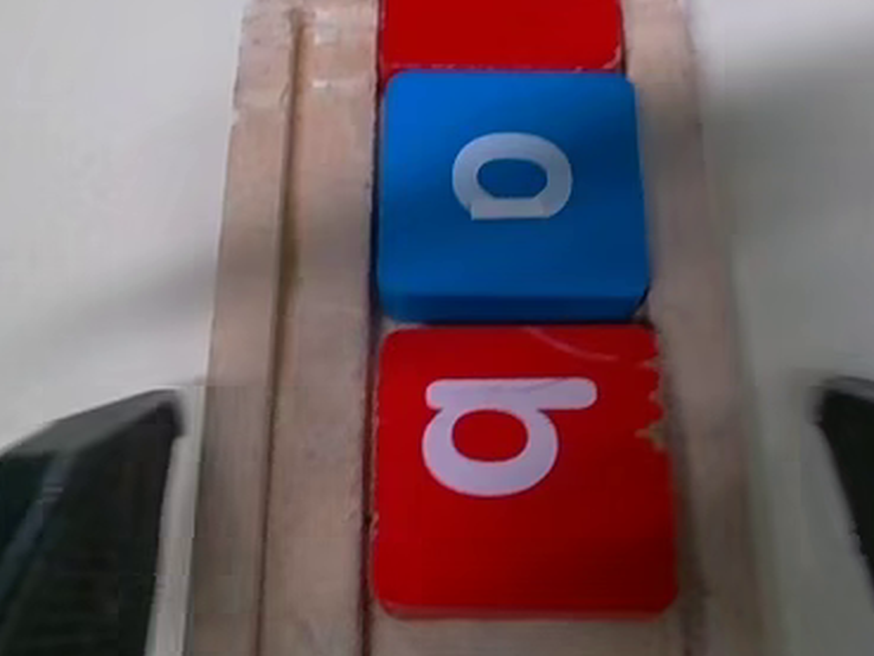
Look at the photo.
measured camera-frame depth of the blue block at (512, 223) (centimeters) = 10.9
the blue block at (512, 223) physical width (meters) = 0.031
